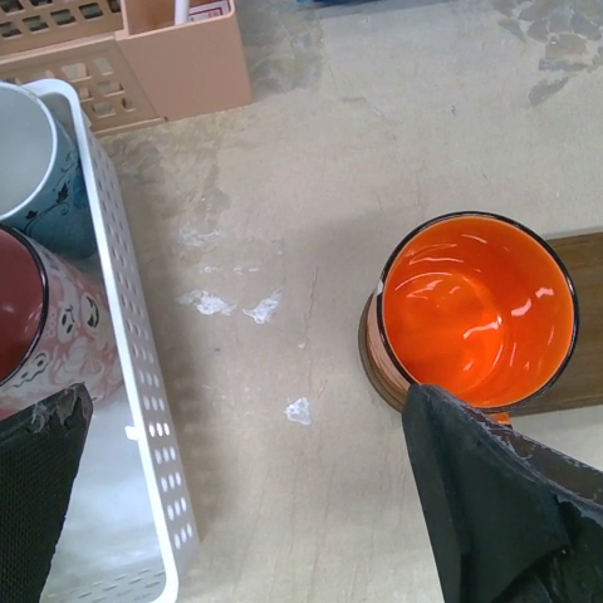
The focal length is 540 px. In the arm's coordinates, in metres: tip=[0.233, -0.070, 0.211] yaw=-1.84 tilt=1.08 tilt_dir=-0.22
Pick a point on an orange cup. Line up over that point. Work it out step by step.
Orange cup: pixel (475, 289)
Going straight down, the gripper lands at: (298, 422)
Error right in the image ~ 0.104 m
Error up in the image ~ 0.073 m
Image right, in the arm's axes = (cos(yaw), sin(yaw)) = (cos(-1.84), sin(-1.84)) = (-0.266, -0.964)
Image up, in the arm's axes = (-sin(yaw), cos(yaw)) = (0.964, -0.266)
Move = error right * image right + error up * image up = 0.104 * (-0.266, -0.964) + 0.073 * (0.964, -0.266) = (0.043, -0.120) m
Goal = tip + move = (0.233, -0.070) + (0.043, -0.120) = (0.276, -0.190) m
Length of the move = sqrt(0.043**2 + (-0.120)**2) = 0.127 m
Lined up before moving (within 0.02 m)? 0.127 >= 0.02, so no
